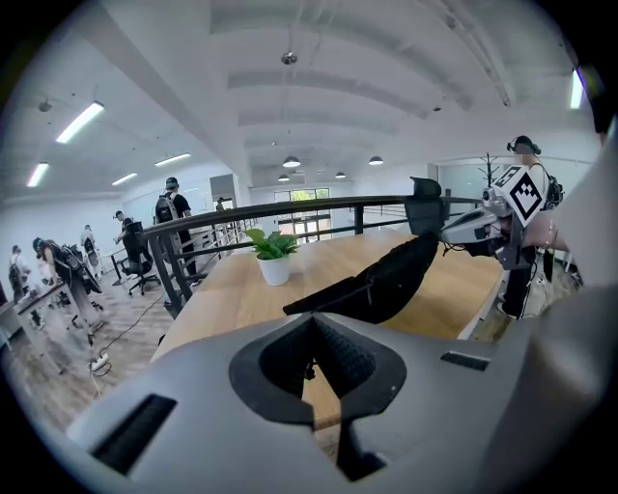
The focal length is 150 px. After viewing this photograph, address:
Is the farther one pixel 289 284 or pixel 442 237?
pixel 289 284

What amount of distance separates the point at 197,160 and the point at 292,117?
312.6 cm

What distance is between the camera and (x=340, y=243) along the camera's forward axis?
2.718 ft

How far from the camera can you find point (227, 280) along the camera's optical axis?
508mm

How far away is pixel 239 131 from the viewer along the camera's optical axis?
3.405m

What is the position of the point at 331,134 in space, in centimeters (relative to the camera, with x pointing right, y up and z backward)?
(73.9, 362.4, -417.0)

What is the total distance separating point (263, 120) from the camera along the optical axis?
3238 mm

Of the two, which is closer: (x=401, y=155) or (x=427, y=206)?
(x=427, y=206)

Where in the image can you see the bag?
(381,279)

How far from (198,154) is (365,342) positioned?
5448mm

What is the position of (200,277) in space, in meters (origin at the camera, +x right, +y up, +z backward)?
(-0.783, -0.247, -0.890)

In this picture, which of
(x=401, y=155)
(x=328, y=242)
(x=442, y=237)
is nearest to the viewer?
(x=442, y=237)

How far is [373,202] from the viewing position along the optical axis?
1.060 metres

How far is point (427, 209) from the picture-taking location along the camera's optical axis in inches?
35.78

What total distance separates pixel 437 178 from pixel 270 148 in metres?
6.310

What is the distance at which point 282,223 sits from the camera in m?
7.137

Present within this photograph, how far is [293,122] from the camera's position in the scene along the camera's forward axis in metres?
3.486

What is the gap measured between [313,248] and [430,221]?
0.924m
